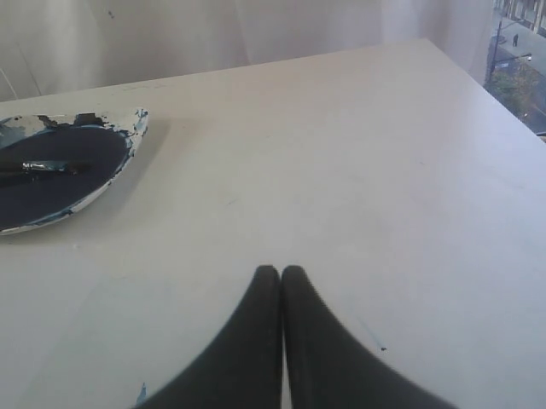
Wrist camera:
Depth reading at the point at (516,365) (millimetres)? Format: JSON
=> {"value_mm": 248}
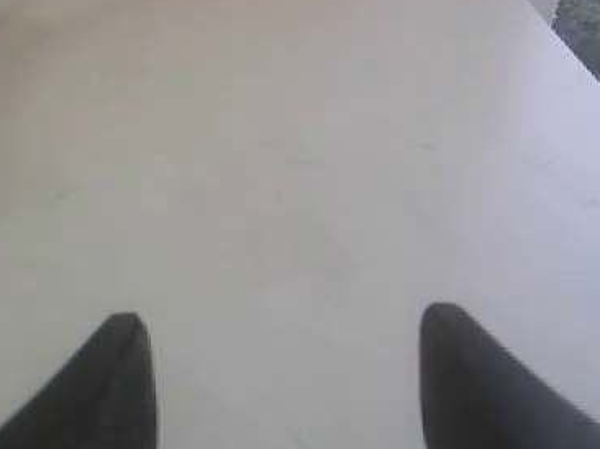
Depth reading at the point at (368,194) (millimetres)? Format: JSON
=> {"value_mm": 406}
